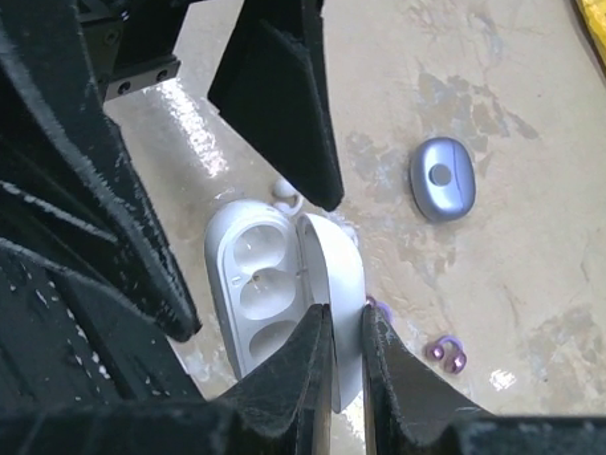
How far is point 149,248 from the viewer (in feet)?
0.476

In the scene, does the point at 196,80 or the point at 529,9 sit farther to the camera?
the point at 529,9

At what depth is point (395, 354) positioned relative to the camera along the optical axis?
0.329 ft

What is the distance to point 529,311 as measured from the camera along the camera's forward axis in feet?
1.318

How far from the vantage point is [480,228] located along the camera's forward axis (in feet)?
1.328

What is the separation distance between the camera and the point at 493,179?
1.362 ft

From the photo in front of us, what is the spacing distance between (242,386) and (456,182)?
1.046 feet

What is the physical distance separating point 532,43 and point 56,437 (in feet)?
1.642

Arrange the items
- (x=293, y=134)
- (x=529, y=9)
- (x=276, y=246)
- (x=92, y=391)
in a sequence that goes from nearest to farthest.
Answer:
1. (x=276, y=246)
2. (x=293, y=134)
3. (x=92, y=391)
4. (x=529, y=9)

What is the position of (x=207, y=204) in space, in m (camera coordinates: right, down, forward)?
(-0.064, -0.015, 0.363)

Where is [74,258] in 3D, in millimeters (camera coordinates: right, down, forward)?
(-66, 9, 158)

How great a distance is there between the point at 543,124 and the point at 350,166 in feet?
0.599

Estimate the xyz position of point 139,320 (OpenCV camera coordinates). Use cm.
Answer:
(-10.4, 6.0, 34.2)

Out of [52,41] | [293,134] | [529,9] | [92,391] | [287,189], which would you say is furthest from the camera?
[529,9]

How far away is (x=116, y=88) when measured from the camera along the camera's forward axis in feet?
0.643

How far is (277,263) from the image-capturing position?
0.488 ft

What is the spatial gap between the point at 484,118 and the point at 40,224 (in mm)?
361

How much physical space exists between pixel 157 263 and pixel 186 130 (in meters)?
0.237

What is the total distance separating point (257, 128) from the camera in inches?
8.76

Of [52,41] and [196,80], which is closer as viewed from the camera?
[52,41]

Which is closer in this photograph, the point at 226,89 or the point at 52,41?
the point at 52,41

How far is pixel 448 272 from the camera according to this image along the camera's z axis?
1.286ft

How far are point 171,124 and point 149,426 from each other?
352 millimetres
